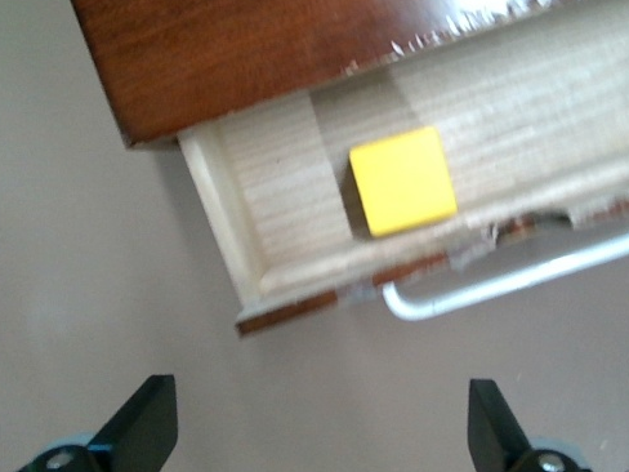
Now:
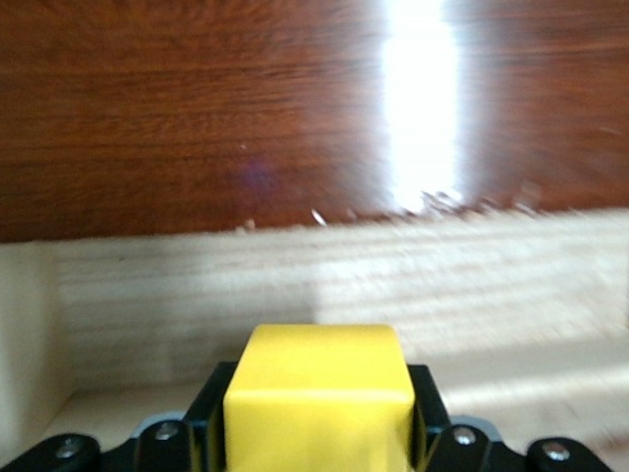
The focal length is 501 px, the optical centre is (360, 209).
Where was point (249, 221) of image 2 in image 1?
[352, 61]
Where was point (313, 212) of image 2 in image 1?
[393, 44]
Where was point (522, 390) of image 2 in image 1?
[606, 173]
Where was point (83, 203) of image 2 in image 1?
[252, 80]
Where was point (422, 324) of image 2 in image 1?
[513, 156]
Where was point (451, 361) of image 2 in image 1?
[545, 177]
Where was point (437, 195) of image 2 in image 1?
[478, 14]
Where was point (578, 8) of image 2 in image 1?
out of view
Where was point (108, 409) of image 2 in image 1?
[297, 264]
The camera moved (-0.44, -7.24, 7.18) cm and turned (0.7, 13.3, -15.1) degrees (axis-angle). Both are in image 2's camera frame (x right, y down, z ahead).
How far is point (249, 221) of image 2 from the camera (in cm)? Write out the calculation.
Same point in image 1: (352, 61)
Lens distortion: small
Without the rotation = (352, 61) rotated by (-0.7, -13.3, 15.1) degrees = (274, 52)
Disparity in y = 52 − 221 = -169 px
Pixels from centre = 52 − 209 = -157 px
Depth = (focal length × move down − pixels from centre × move ahead) / disparity = (501 × (-7.24) − (-157) × 7.18) / (-169) = (-3627.24 − (-1127.26)) / (-169) = -2499.98 / (-169) = 14.8 cm
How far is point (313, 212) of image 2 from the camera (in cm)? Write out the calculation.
Same point in image 1: (393, 44)
Lens distortion: small
Without the rotation = (393, 44) rotated by (-0.7, -13.3, 15.1) degrees = (319, 49)
Disparity in y = 49 − 212 = -163 px
Pixels from centre = 49 − 209 = -160 px
Depth = (focal length × move down − pixels from centre × move ahead) / disparity = (501 × (-7.24) − (-160) × 7.18) / (-163) = (-3627.24 − (-1148.8)) / (-163) = -2478.44 / (-163) = 15.2 cm
